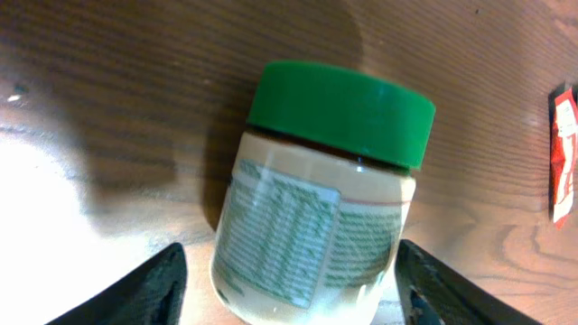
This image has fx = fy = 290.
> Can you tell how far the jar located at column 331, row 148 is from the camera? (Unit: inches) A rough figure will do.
3 in
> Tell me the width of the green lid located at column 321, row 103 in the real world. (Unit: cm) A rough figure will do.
2 cm
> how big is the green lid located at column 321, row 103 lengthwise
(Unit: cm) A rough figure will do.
6 cm
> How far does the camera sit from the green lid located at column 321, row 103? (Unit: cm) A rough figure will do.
8 cm
